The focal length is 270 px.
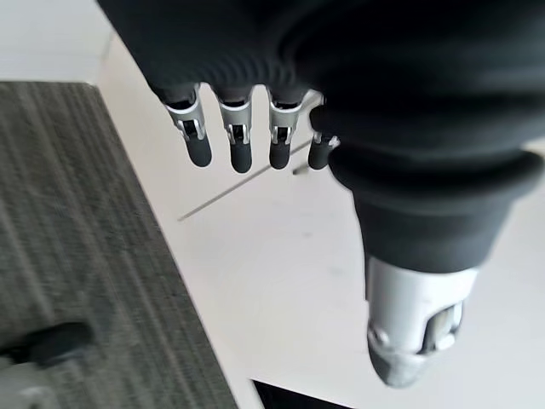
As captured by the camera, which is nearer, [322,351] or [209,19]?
[209,19]

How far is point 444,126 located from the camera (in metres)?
0.041

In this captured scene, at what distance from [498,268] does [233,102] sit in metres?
0.274

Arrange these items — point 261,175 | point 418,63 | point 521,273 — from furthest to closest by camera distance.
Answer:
point 261,175 > point 521,273 > point 418,63

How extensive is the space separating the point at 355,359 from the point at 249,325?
0.245m

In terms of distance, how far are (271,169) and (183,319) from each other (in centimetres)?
48.9

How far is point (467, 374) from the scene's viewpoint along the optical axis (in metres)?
0.293

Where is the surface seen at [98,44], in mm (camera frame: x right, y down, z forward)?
(-390, -386, 577)

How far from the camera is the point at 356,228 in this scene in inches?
13.00

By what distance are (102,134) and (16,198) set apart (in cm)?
23.6

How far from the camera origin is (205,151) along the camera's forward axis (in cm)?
16.6

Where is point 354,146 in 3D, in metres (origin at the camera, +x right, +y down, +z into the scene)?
(0.016, -0.015, 0.055)

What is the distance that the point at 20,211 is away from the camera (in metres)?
0.520

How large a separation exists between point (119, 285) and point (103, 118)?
42.0cm

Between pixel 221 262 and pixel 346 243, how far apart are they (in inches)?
12.04

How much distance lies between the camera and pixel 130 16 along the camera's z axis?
0.050 metres

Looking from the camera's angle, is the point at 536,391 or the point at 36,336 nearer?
the point at 536,391

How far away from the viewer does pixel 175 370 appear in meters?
0.633

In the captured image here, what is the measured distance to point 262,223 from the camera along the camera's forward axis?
442 mm

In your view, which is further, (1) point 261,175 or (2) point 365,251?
(1) point 261,175

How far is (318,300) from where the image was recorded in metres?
0.411

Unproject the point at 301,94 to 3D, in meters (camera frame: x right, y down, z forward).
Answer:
(0.011, -0.054, 0.113)

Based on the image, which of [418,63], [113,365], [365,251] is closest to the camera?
[418,63]
